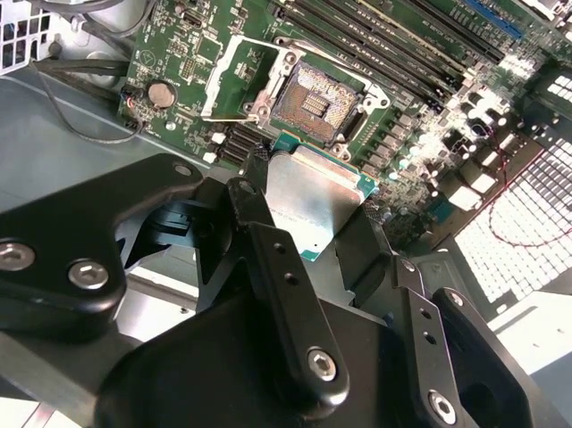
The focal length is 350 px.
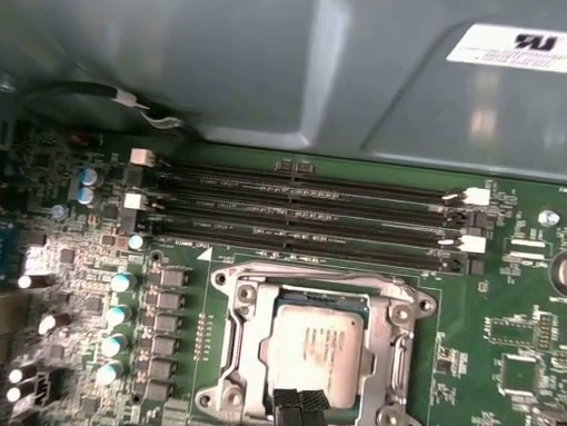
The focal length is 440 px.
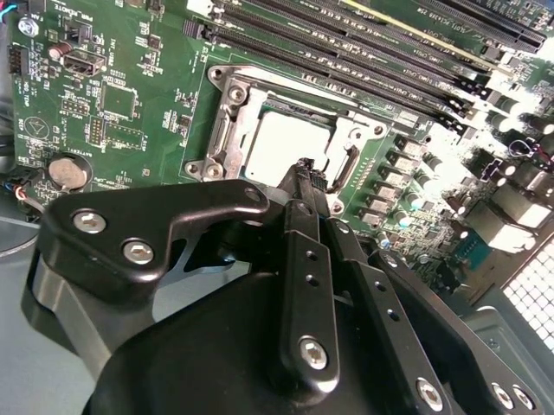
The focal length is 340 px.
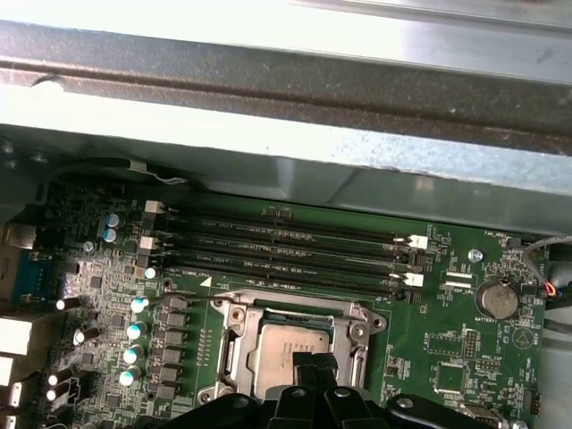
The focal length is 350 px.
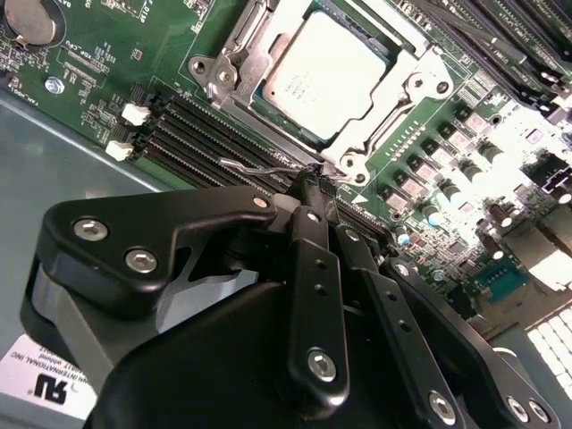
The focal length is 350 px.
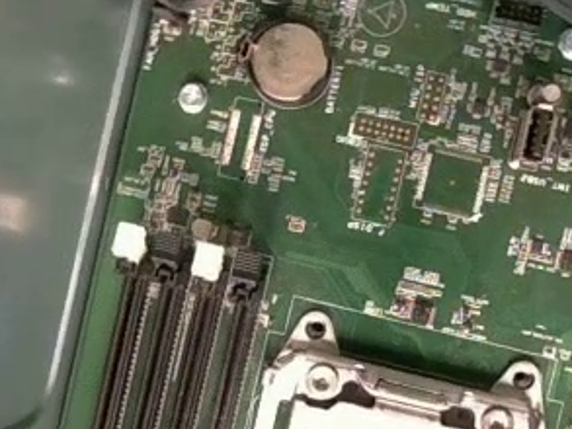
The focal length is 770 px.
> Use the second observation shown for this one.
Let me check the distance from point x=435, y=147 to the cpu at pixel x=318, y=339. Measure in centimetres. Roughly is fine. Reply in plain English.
Straight line: 10cm.
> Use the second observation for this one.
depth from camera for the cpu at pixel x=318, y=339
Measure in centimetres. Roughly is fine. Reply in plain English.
19cm or so.
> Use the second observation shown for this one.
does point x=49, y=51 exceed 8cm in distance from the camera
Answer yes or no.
yes
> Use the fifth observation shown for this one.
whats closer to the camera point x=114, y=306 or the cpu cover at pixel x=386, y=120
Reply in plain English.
Point x=114, y=306, I think.
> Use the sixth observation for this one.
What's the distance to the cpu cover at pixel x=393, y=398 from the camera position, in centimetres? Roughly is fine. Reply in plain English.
Depth: 20cm.
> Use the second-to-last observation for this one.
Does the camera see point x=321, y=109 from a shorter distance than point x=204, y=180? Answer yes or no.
yes
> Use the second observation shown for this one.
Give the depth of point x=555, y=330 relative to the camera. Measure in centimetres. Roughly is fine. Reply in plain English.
That's 20cm.
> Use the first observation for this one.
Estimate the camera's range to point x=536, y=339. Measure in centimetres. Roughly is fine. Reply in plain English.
Somewhere near 50cm.
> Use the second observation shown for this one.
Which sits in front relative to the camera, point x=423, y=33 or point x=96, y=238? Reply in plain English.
Closer: point x=423, y=33
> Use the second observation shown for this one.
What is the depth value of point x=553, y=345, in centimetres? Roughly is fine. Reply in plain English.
Around 20cm.
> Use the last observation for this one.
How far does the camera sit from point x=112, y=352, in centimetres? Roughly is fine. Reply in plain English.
21cm from the camera.
